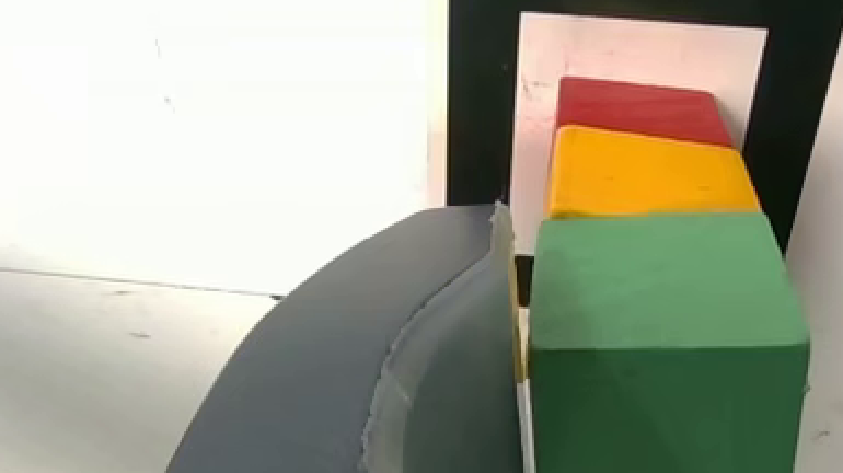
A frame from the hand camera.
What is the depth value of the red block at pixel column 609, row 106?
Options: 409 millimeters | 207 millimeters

207 millimeters

